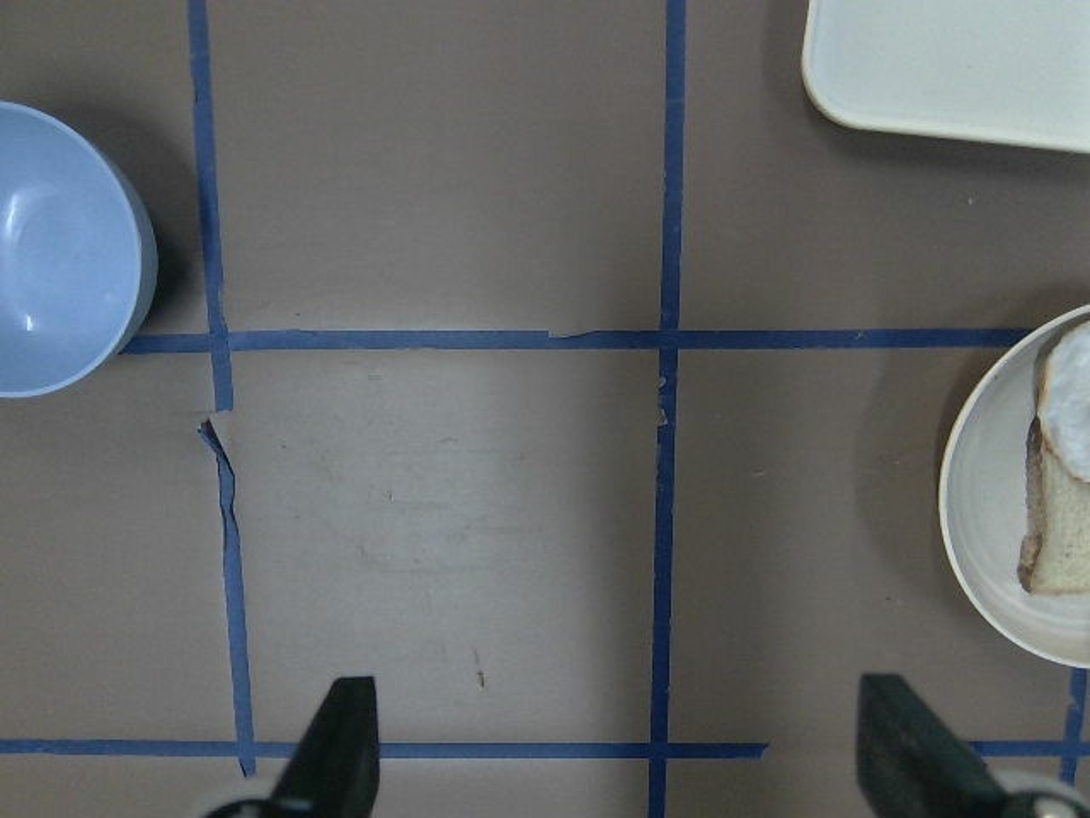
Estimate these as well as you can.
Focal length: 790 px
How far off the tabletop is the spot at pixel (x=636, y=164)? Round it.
0 inches
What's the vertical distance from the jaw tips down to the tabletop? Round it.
11 inches
